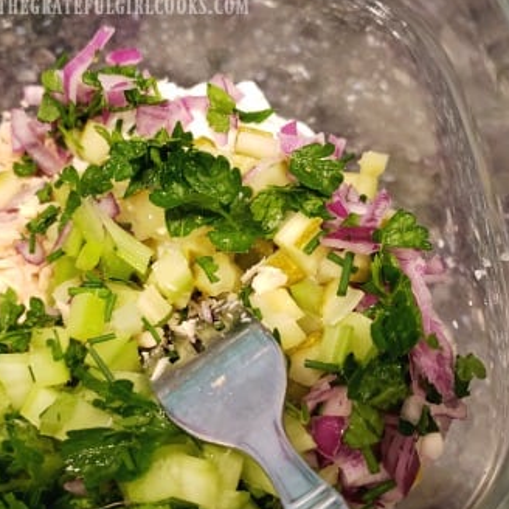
the diced celery piece @ column 73, row 416 overall length: 0.014 m.
